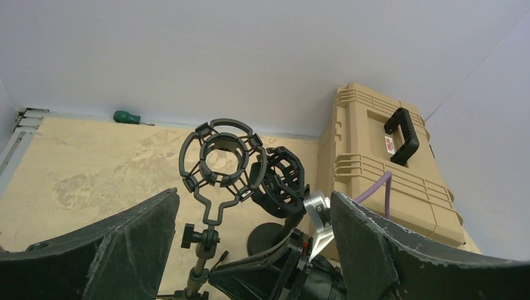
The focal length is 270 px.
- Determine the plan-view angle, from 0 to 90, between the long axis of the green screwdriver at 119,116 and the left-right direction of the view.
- 5°
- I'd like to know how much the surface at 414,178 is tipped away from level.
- 1°
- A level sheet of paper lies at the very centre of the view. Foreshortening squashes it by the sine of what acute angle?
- 42°
